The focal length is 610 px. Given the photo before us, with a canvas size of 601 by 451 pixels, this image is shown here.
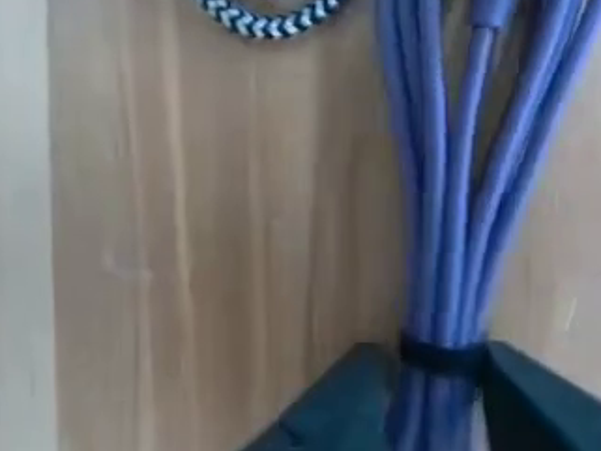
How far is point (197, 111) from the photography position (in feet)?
0.25

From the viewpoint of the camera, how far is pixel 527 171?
7.6cm

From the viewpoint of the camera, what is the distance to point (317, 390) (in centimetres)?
8.2

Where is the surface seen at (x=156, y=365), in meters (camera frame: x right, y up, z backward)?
(-0.019, -0.018, -0.082)

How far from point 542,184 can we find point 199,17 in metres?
0.05

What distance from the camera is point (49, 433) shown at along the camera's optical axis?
0.276ft

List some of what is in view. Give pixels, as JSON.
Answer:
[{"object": "black tie", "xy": [439, 358]}]

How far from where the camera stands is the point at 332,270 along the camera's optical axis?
0.263 ft

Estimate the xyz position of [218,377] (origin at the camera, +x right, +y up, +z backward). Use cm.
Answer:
(-1.1, -2.0, -8.1)

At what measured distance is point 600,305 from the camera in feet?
0.26

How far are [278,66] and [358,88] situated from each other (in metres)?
0.01

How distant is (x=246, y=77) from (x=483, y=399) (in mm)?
59

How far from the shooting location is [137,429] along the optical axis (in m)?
0.08

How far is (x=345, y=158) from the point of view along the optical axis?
78mm

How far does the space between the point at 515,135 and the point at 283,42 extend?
3.1 cm
